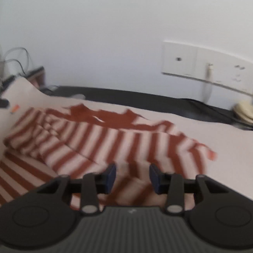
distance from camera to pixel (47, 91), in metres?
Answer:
Pixel (47, 91) is at a depth of 0.514 metres.
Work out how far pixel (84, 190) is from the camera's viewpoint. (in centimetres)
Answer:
The z-distance from the camera to pixel (84, 190) is 7.1 centimetres.
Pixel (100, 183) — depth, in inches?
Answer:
In camera coordinates, pixel (100, 183) has a depth of 3.5 inches.
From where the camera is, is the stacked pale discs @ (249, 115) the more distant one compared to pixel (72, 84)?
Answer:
No.
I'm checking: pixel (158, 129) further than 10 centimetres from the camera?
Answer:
Yes.
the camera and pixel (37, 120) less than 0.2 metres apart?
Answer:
No.
